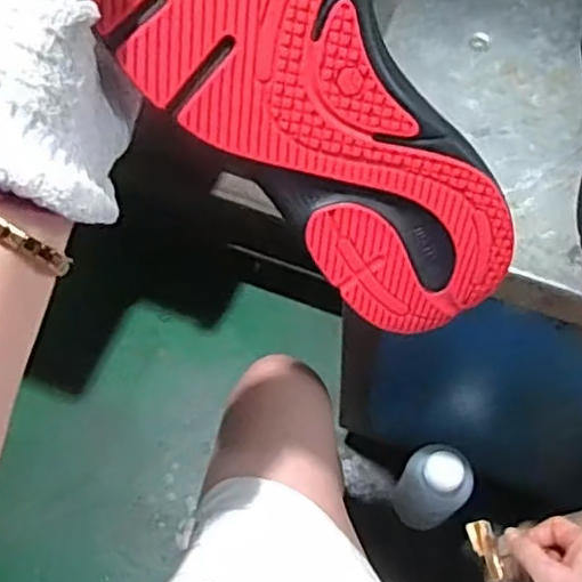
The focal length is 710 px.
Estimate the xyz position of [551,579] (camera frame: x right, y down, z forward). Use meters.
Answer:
(0.199, 0.220, 0.509)

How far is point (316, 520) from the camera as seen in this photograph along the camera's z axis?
0.57 m

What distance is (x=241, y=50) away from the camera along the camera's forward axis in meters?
0.31

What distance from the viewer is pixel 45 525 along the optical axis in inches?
45.43

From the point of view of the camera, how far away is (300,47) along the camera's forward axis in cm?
31.1

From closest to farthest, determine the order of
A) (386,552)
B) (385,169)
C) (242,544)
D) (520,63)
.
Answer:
(385,169) → (242,544) → (520,63) → (386,552)

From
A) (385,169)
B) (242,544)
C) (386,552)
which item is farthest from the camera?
(386,552)

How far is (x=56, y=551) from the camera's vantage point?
44.69 inches

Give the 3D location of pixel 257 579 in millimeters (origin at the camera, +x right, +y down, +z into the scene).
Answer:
(-26, 217, 519)

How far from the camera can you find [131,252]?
125.1 cm

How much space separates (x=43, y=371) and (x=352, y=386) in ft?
1.90

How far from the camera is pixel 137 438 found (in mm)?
1169

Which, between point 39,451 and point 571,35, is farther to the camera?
point 39,451

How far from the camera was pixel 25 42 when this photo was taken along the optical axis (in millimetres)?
272

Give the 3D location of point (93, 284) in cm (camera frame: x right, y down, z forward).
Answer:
(-33.0, -0.8, 122.2)

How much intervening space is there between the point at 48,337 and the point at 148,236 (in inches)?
9.33

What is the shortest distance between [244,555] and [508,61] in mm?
456

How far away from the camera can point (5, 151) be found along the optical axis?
0.908 feet

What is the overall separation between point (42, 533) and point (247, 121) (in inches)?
40.48

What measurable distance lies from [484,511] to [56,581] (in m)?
0.69

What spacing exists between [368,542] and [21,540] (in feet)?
1.85

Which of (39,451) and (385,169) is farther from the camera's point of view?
(39,451)

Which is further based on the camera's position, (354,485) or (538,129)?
(354,485)
